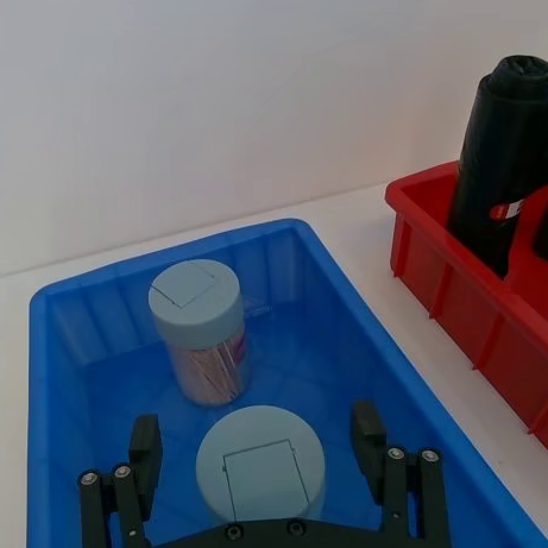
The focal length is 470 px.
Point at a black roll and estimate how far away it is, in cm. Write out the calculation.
Pixel: (521, 126)
Opposite edges: (469, 248), (546, 61)
Size in the image = sqrt((546 - 469)^2 + (248 - 61)^2) = 202 px
True size ≈ 10.3 cm
Distance = focal length * true size / size in the image = 470 * 10.3 / 202 = 24.0 cm
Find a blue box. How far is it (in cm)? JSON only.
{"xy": [322, 356], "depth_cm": 29.7}
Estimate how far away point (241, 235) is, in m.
0.29
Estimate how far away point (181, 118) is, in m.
0.35
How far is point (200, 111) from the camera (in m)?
0.35
